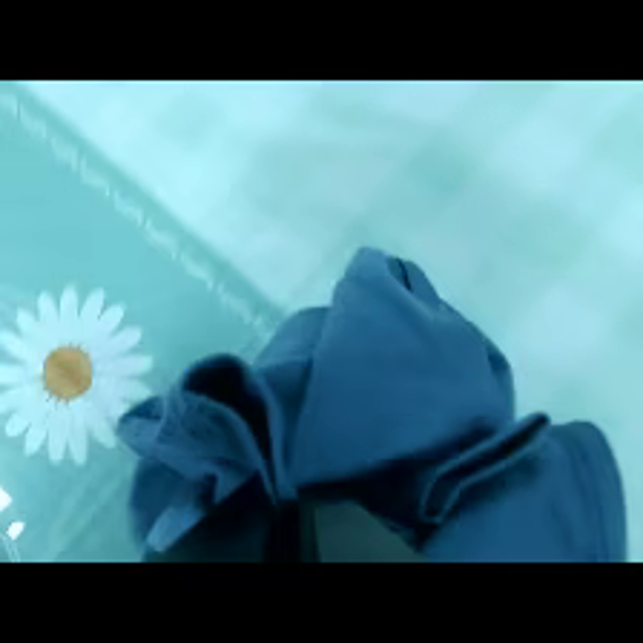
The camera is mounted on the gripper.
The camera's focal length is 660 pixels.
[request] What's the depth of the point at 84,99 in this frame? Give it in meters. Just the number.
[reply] 0.473
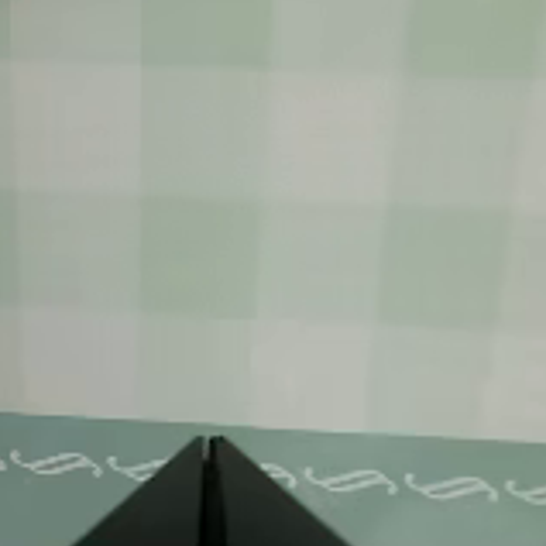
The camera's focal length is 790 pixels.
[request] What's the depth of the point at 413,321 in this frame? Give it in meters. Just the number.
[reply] 0.277
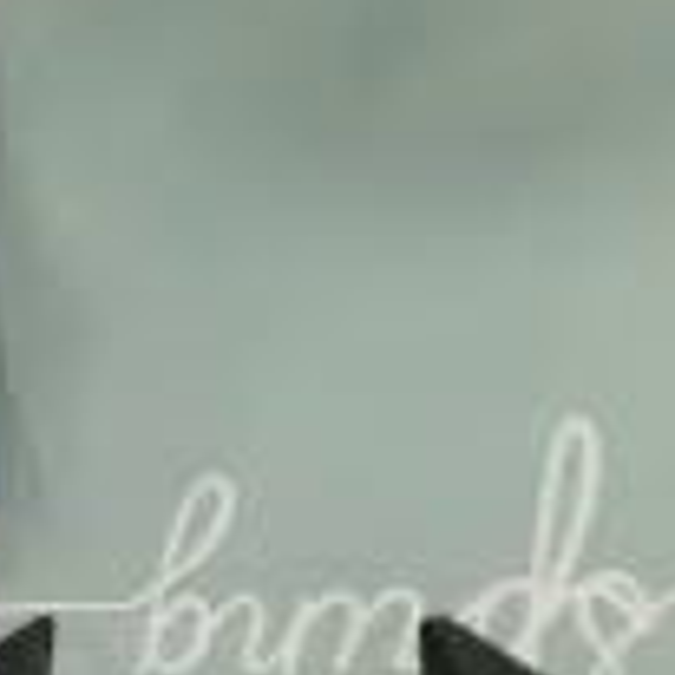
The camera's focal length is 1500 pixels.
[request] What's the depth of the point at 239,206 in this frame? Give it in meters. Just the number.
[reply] 0.246
